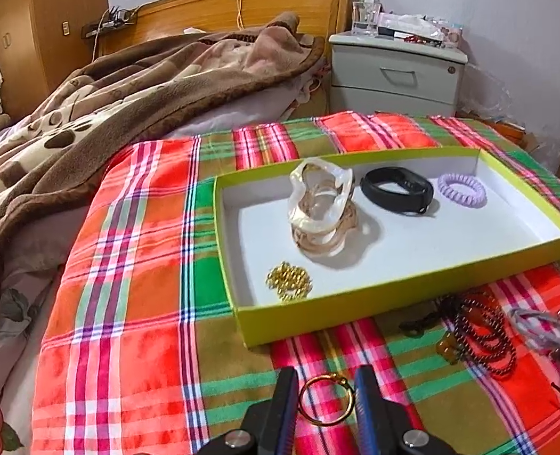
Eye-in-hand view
> Which lies at a shorter distance from the camera: the spot at pixel (432, 292) or the spot at pixel (455, 66)?
Options: the spot at pixel (432, 292) | the spot at pixel (455, 66)
the spot at pixel (432, 292)
> Distance of the spot at pixel (103, 370) from the lens?
Options: 0.17 meters | 0.05 meters | 0.30 meters | 0.10 meters
0.17 meters
> Which is nearer to us in this shot, the spot at pixel (289, 17) or the spot at pixel (135, 324)?
Options: the spot at pixel (289, 17) | the spot at pixel (135, 324)
the spot at pixel (135, 324)
> Of the spot at pixel (554, 416) and the spot at pixel (345, 78), which is a longer way from the camera?
Options: the spot at pixel (345, 78) | the spot at pixel (554, 416)
the spot at pixel (345, 78)
